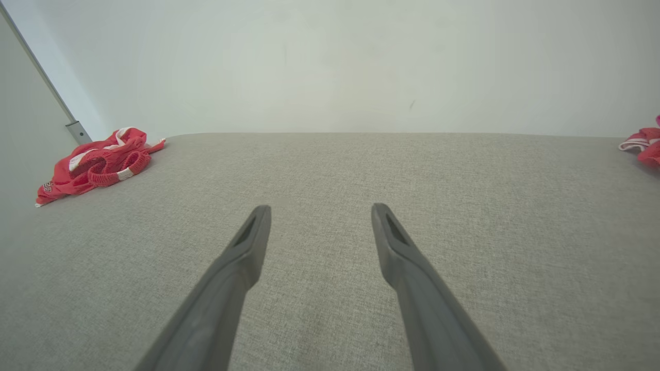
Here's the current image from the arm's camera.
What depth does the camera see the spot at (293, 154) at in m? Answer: 0.359
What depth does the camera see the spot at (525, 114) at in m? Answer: 0.453
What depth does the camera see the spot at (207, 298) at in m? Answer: 0.066
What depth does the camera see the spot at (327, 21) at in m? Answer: 0.485
